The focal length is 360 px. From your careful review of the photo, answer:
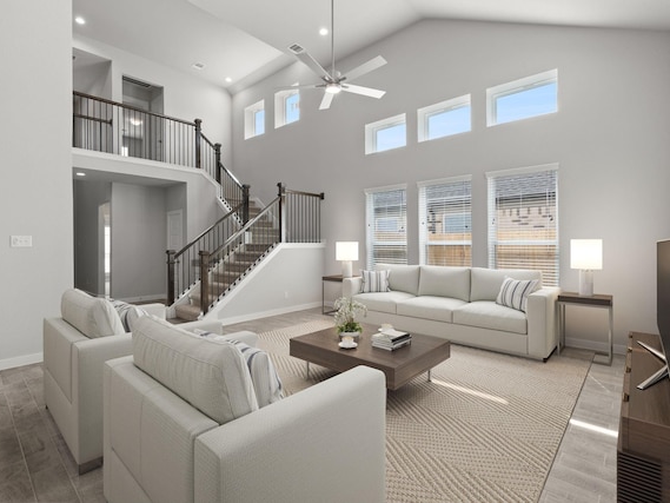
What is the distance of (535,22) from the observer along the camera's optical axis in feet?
15.6

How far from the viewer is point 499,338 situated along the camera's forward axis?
4.14 meters

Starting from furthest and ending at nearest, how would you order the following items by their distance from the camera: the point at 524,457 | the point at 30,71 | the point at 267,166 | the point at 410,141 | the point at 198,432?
1. the point at 267,166
2. the point at 410,141
3. the point at 30,71
4. the point at 524,457
5. the point at 198,432

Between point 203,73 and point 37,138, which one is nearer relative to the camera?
point 37,138

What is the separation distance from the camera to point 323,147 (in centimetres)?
732

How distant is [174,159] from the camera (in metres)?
8.45

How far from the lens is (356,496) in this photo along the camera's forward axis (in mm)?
1426

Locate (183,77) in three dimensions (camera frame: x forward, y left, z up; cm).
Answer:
(859, 371, 425)

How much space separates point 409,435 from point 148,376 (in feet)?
5.75

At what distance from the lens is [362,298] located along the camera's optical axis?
5375mm

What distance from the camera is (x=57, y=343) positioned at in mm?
2341

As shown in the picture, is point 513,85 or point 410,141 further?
point 410,141

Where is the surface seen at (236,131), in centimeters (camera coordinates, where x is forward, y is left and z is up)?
(937, 263, 318)

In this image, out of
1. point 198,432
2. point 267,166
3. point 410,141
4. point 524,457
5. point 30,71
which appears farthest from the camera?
point 267,166

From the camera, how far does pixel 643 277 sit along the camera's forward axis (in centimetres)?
413

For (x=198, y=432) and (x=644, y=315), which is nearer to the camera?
(x=198, y=432)

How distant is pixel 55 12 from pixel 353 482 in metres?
5.55

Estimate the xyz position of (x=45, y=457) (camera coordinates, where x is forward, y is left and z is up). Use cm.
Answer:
(211, 177, -126)

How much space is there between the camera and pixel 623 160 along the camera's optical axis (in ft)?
13.8

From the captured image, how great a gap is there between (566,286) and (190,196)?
22.5 feet

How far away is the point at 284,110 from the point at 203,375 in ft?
26.6

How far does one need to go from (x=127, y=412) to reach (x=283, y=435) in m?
0.77

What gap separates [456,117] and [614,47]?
1.97 m
